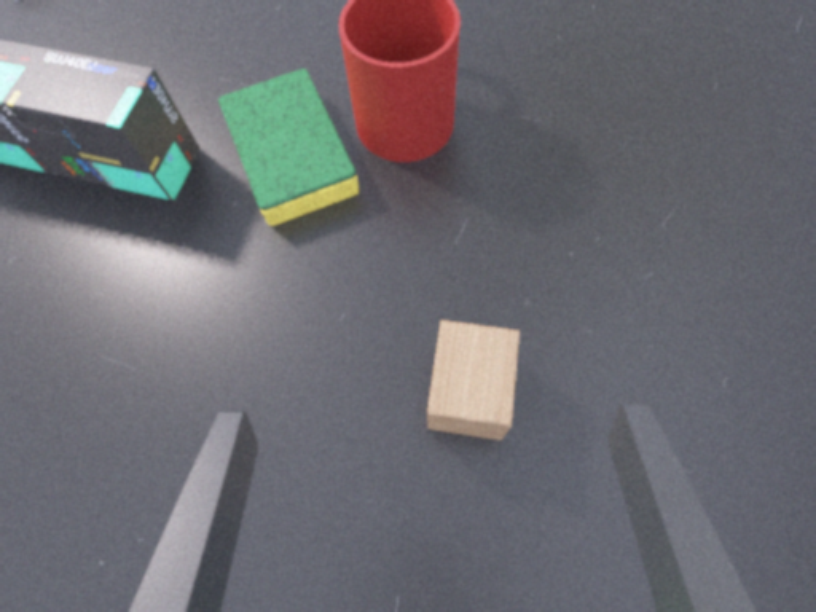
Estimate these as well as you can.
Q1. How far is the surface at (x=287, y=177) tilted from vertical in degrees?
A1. 90°

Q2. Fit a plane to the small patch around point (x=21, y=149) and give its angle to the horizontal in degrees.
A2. 90°

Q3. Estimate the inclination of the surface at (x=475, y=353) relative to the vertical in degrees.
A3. 90°

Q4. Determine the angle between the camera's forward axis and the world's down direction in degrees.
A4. 23°

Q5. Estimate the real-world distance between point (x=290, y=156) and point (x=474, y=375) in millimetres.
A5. 210 mm

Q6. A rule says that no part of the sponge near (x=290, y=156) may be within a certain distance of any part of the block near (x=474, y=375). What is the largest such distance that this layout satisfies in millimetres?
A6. 134 mm

